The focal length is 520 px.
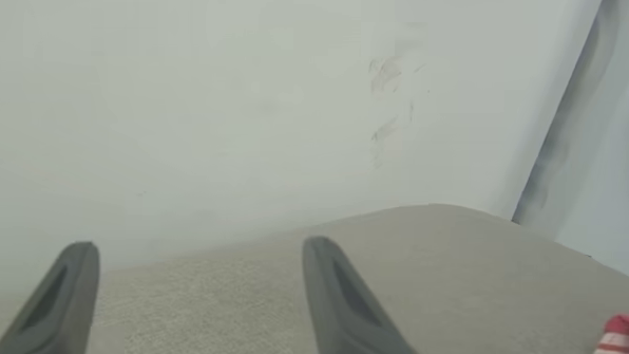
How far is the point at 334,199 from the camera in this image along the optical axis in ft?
2.507

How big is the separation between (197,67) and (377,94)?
0.288m

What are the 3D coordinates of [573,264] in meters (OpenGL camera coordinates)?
(0.234, -0.081, -0.513)

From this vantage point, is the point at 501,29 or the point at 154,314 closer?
the point at 154,314

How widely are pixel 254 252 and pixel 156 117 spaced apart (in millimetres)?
193

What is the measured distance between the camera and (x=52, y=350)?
70mm

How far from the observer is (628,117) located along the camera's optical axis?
93.8cm

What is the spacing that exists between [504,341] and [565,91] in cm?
81.2

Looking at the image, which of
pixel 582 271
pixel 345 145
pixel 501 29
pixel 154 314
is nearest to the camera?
pixel 154 314

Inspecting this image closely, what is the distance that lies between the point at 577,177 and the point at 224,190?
2.315 ft

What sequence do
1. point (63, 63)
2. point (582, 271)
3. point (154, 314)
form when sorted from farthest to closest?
point (582, 271) > point (63, 63) > point (154, 314)

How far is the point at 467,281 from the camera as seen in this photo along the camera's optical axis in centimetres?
43.1

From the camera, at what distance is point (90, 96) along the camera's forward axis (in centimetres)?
46.4

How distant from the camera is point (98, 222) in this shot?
51.4cm

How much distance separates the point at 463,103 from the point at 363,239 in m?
0.473

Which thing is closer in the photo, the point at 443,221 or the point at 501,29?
the point at 443,221

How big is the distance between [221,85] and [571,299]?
0.381m

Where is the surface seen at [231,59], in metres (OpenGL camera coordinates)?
(-0.089, 0.126, -0.559)

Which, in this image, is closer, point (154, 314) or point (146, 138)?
point (154, 314)

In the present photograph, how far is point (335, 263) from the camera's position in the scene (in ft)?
0.321

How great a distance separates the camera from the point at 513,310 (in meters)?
0.399

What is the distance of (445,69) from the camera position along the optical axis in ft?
2.680

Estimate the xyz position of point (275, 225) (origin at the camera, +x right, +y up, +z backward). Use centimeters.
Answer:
(-5.3, -6.4, -70.0)
